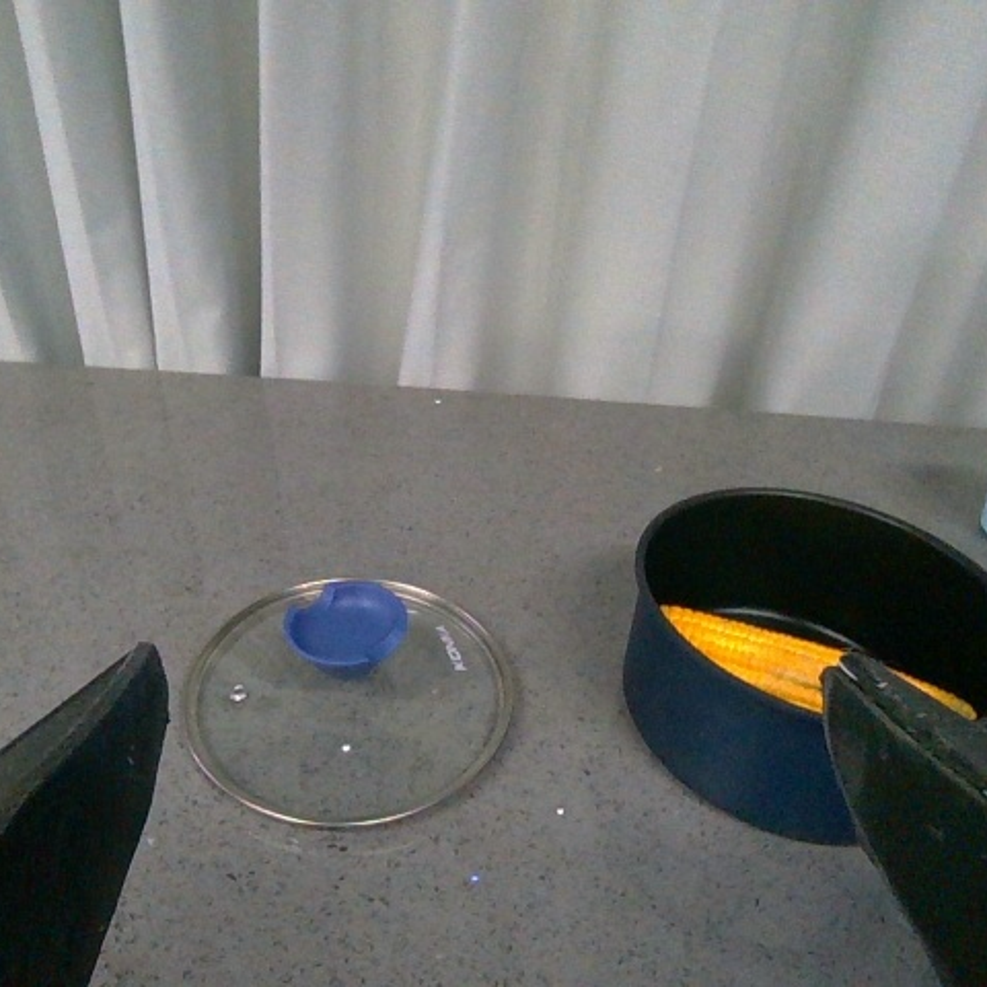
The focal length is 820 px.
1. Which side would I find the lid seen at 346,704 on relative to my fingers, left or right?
left
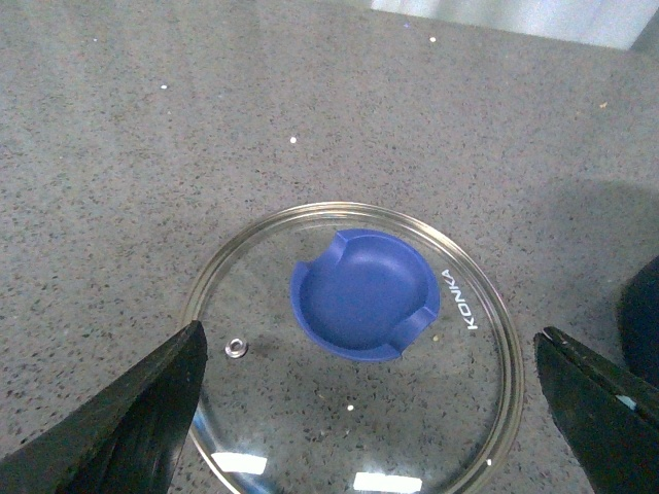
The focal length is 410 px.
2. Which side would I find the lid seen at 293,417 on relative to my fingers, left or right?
left
